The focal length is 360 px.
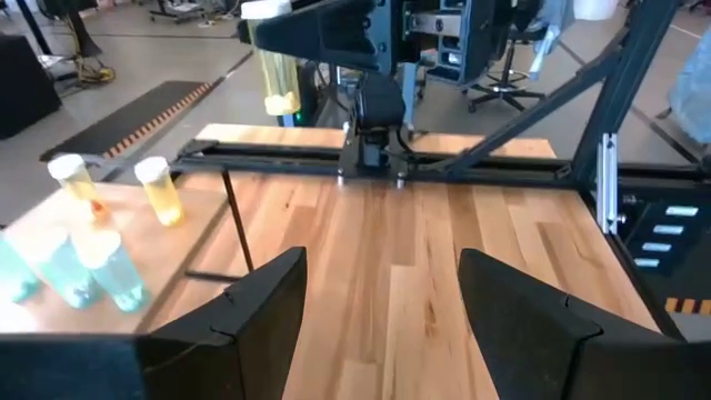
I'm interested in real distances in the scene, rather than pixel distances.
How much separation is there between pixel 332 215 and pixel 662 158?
2.730 meters

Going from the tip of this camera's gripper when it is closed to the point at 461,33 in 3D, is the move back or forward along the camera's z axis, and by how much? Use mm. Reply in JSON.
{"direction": "forward", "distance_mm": 81}

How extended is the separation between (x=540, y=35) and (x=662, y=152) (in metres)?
2.941

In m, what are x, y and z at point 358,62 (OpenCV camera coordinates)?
(0.000, -0.086, 0.221)

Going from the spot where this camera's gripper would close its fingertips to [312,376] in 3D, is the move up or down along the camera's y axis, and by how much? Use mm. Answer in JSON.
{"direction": "down", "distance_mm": 163}

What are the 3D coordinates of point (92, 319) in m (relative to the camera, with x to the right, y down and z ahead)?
(-0.198, 0.087, 0.266)

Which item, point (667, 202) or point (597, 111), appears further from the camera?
point (667, 202)

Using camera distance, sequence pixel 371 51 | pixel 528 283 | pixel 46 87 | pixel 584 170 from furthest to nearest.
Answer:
pixel 46 87 → pixel 584 170 → pixel 371 51 → pixel 528 283

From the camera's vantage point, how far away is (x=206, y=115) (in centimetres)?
283.9

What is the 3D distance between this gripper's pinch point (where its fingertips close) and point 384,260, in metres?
0.399

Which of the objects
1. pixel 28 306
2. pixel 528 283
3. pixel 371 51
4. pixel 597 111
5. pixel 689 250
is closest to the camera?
pixel 528 283

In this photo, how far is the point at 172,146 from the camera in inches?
96.54

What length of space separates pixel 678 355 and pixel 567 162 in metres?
0.698

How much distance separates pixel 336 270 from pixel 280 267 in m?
0.408

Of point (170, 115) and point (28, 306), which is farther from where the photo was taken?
point (170, 115)

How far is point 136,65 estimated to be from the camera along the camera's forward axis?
3836mm

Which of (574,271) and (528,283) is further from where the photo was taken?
(574,271)

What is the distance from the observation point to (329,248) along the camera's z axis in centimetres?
52.4

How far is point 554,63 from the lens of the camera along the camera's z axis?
3.212 m

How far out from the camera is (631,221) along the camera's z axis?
2.071ft

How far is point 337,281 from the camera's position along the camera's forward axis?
47.6cm

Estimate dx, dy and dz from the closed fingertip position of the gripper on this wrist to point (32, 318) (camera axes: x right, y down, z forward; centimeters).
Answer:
(-25.4, 6.7, 15.8)

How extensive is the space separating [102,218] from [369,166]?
1.345ft

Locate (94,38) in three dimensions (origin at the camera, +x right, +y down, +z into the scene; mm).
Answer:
(-3403, -2135, 4608)

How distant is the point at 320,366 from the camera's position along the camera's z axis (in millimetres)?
385

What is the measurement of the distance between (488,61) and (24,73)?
3.665 meters

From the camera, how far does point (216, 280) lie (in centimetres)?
47.9
